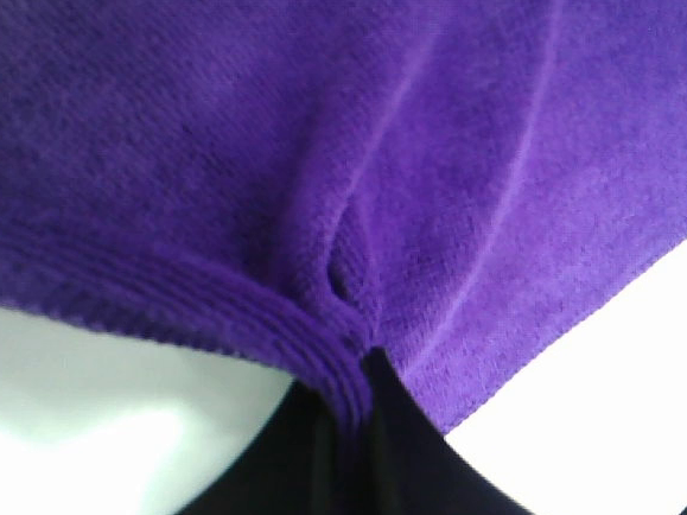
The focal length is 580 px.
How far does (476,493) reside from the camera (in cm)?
7.1

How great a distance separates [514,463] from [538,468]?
0.011m

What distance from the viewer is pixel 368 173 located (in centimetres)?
11.9

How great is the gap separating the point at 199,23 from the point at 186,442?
0.079m

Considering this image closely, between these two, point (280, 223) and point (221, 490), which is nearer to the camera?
point (221, 490)

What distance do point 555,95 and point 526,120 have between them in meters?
0.012

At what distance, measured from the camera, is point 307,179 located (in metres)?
0.109

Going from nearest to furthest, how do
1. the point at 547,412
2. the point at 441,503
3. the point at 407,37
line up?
1. the point at 441,503
2. the point at 407,37
3. the point at 547,412

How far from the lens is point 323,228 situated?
11.1 cm

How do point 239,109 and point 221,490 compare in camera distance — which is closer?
point 221,490

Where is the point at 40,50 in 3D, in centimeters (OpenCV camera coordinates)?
(-4.6, -3.2, 8.9)

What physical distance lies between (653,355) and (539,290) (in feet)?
0.216

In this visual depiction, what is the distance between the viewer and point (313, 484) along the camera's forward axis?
7.3 centimetres

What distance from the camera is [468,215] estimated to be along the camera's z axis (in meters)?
0.130

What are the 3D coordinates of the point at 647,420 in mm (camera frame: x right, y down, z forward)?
(102, 55, 201)

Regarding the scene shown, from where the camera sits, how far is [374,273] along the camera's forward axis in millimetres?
123

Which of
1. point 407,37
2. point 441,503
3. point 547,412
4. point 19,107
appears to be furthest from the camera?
point 547,412

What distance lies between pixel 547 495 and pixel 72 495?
14.0 cm

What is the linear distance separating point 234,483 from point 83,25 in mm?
71

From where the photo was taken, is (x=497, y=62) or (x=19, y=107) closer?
(x=19, y=107)

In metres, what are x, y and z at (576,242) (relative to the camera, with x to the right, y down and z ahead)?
(0.061, -0.004, 0.153)

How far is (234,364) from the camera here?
0.117 m

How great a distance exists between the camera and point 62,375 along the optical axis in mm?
102
